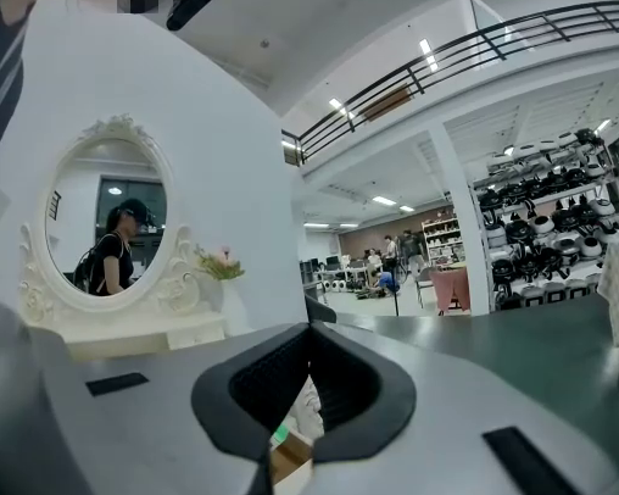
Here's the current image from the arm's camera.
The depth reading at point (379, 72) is 9 ft.
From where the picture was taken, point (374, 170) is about 10 ft away.
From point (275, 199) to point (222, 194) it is 1 ft.
